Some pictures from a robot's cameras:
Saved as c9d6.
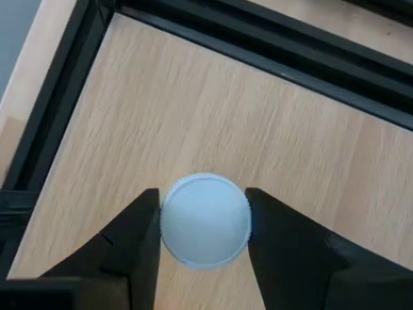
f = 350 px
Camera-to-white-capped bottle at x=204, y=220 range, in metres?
0.094

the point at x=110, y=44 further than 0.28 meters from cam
No

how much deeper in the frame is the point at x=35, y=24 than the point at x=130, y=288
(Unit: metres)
0.139

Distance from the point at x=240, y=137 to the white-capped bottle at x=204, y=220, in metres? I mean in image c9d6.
0.076

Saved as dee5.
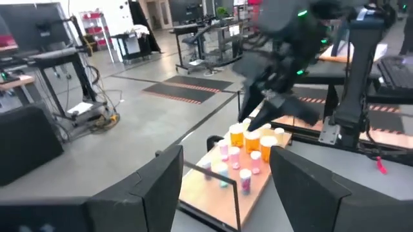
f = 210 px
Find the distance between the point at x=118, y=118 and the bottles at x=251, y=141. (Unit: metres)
2.753

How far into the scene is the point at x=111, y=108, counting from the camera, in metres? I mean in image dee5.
3.231

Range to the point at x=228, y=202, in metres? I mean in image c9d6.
0.095

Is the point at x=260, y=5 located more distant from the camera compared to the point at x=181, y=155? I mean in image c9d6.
Yes

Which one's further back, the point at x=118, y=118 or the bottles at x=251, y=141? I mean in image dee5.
point at x=118, y=118

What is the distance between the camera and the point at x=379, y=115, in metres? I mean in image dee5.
2.258

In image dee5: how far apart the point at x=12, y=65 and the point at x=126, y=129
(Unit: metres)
1.405

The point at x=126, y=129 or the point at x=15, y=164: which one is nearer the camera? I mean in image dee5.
point at x=15, y=164

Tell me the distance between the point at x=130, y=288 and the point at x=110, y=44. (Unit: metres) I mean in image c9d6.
0.125

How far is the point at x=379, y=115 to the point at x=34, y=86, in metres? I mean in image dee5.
3.933

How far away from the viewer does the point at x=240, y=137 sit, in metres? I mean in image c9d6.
0.163

